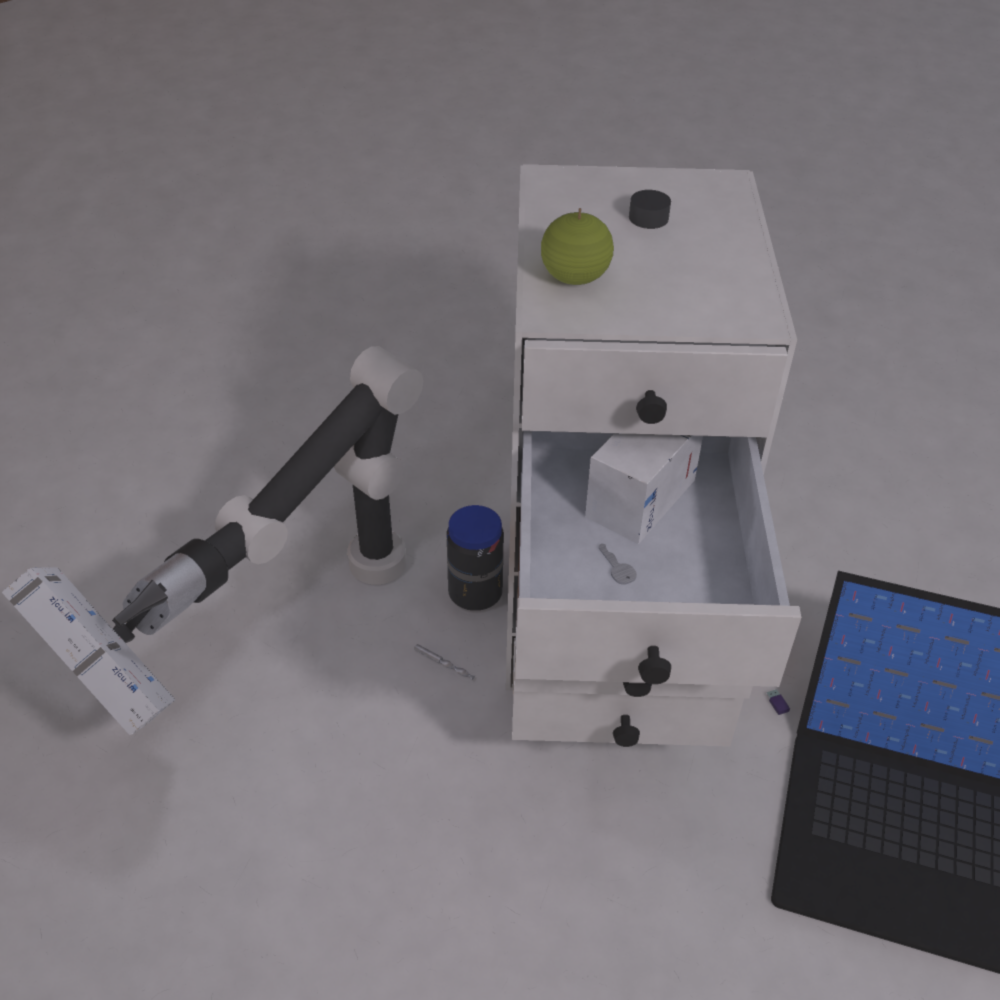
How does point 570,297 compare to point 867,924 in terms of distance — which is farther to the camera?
point 867,924

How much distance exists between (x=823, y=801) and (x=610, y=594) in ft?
1.348

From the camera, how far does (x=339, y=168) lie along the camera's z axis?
7.417 ft

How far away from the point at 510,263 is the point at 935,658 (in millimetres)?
1085

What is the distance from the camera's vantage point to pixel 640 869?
3.942ft

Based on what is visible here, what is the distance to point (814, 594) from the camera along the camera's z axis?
147.9 centimetres

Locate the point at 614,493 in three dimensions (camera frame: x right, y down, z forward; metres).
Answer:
(0.109, -0.006, 1.068)

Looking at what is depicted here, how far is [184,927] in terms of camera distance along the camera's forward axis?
1150 mm

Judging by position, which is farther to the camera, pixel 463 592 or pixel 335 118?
pixel 335 118

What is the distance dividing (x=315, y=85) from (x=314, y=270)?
74.7 centimetres

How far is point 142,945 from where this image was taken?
113.6 centimetres

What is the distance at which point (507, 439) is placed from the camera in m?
1.688

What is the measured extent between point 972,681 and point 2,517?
1275mm

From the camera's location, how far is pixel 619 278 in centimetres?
104.5

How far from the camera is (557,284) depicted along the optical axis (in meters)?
1.037

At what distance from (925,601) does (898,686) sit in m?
0.104

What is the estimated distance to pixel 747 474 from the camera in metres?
1.084

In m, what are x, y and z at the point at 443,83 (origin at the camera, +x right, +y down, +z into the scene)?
(-0.129, -0.947, 2.540)

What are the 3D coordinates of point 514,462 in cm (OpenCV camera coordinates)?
(1.4, -3.7, 109.4)

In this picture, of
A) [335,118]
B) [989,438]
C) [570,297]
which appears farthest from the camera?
[335,118]

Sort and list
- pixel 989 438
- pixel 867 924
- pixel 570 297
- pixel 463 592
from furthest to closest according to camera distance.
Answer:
pixel 989 438 > pixel 463 592 > pixel 867 924 > pixel 570 297

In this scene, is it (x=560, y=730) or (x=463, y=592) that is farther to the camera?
(x=463, y=592)

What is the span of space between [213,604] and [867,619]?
81.2cm
